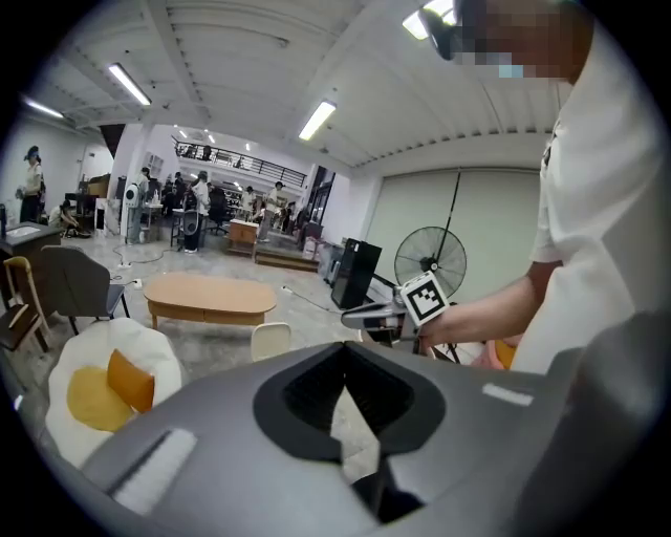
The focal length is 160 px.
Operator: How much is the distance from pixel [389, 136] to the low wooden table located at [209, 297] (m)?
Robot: 3.25 m
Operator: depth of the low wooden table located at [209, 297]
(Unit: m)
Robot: 0.89 m
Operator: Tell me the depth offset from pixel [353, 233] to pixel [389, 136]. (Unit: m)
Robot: -1.54 m
